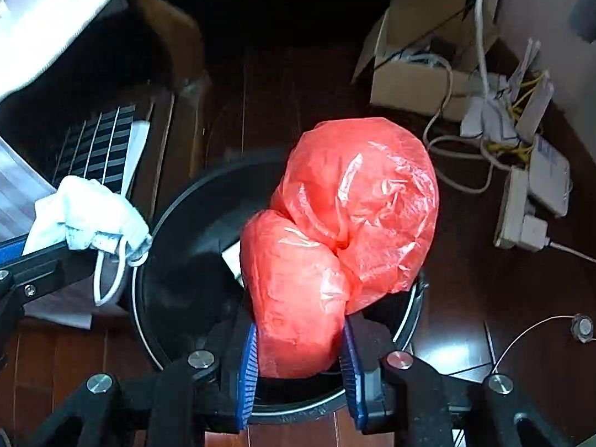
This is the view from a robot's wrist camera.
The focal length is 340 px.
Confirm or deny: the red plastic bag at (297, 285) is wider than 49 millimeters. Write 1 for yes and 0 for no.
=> 0
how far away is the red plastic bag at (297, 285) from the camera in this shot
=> Somewhere near 9.3 centimeters.
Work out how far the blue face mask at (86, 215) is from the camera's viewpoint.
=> About 10.6 centimeters from the camera.
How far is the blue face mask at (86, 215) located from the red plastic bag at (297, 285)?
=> Around 7.9 centimeters, point to point.
